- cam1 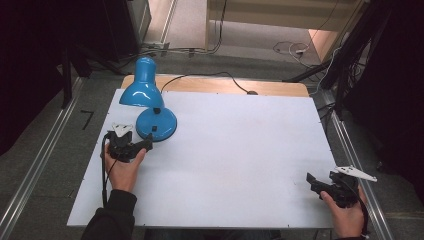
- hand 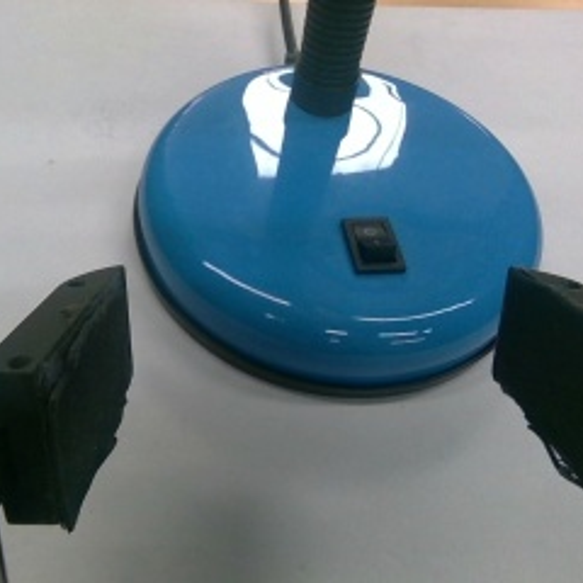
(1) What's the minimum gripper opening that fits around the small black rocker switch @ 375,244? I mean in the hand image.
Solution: 1.4 cm
